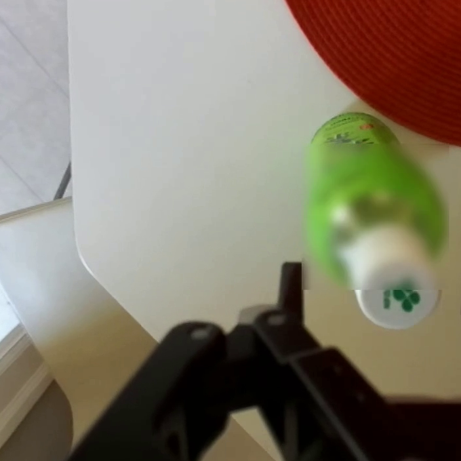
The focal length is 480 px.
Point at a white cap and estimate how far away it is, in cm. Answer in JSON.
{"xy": [387, 260], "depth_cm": 16.4}
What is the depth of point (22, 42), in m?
1.040
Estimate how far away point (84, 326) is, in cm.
74.1
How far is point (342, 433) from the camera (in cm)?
7.7
